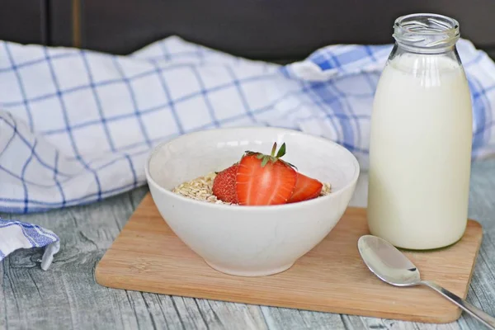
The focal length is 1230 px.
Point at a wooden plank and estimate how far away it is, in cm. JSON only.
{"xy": [297, 284], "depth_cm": 74.2}
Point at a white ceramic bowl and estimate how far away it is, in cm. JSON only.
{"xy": [249, 224], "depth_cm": 71.1}
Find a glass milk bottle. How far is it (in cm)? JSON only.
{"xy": [421, 138], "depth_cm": 75.6}
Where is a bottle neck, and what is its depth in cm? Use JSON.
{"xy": [426, 33], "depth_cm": 74.1}
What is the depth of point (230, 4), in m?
1.010
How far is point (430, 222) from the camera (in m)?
0.776
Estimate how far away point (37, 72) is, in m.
0.936
